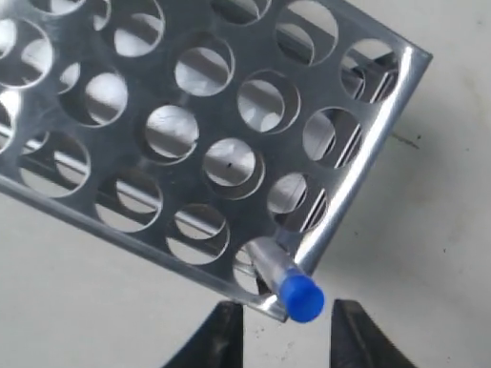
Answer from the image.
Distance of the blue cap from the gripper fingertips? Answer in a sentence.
The blue cap lies roughly 0.7 in from the fingertips.
